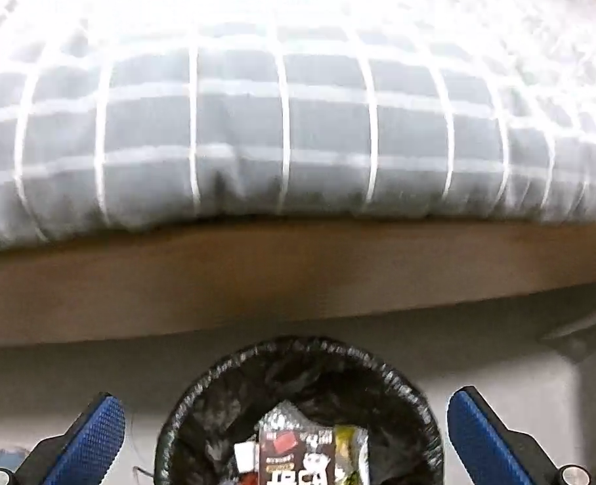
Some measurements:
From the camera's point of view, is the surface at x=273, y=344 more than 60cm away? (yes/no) No.
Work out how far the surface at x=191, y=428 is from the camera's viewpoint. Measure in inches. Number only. 14.1
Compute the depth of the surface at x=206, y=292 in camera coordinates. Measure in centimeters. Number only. 32.2
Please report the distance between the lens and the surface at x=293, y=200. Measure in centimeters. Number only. 22.0
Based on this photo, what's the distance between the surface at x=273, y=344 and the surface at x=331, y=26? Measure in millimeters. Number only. 292
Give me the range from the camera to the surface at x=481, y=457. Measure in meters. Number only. 0.080
